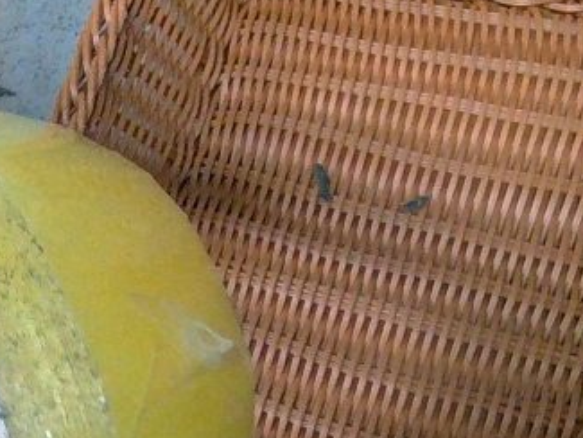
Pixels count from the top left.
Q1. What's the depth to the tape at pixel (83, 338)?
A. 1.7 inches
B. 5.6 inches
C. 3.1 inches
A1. C. 3.1 inches

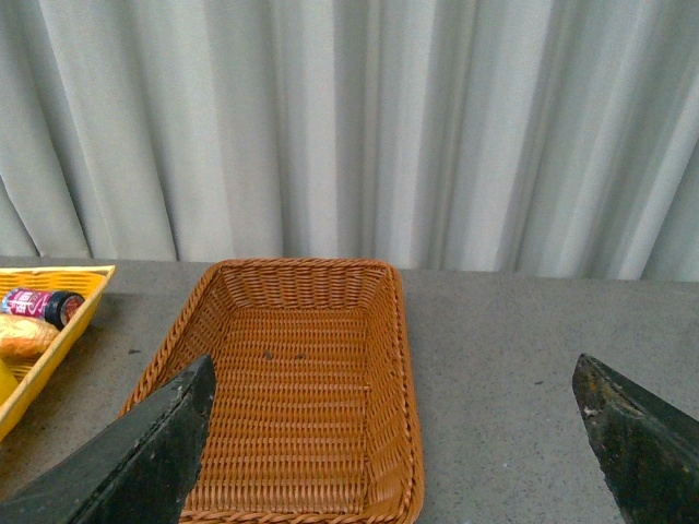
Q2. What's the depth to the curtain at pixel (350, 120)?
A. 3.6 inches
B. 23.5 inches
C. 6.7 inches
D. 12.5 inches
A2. B. 23.5 inches

